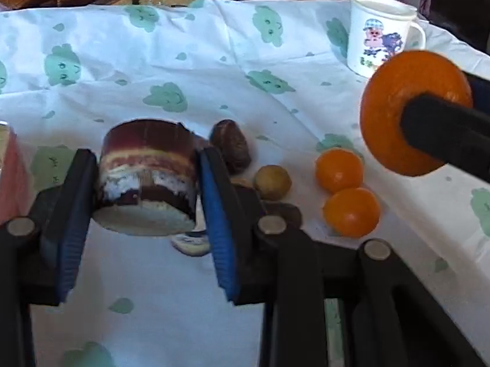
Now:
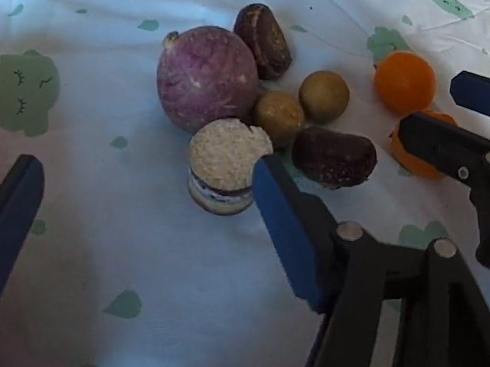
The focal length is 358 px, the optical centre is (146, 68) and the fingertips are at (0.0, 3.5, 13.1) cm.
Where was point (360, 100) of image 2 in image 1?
[302, 184]
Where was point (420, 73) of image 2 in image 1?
[352, 165]
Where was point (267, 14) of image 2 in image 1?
[232, 127]
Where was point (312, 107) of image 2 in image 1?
[261, 188]
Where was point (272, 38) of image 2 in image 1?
[235, 143]
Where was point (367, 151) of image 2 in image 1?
[297, 215]
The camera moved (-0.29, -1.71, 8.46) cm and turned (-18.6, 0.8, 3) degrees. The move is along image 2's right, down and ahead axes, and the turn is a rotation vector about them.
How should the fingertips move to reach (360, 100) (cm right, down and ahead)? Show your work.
Same point in image 1: (302, 184)
Lens distortion: too large to triangulate
Depth ≈ 17.8 cm
Right of the camera ≈ 12.2 cm
Down from the camera ≈ 1.8 cm
Offset = (right, down, depth) - fingertips = (12.2, 1.8, 17.8) - (0.0, 3.5, 13.1) = (12.2, -1.7, 4.7) cm
Between the fingers? no
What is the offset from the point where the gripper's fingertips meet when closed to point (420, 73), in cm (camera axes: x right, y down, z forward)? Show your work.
Same point in image 1: (352, 165)
Lens distortion: too large to triangulate
Depth ≈ 15.6 cm
Right of the camera ≈ 15.2 cm
Down from the camera ≈ 0.3 cm
Offset = (right, down, depth) - fingertips = (15.2, 0.3, 15.6) - (0.0, 3.5, 13.1) = (15.2, -3.2, 2.5) cm
Between the fingers? no
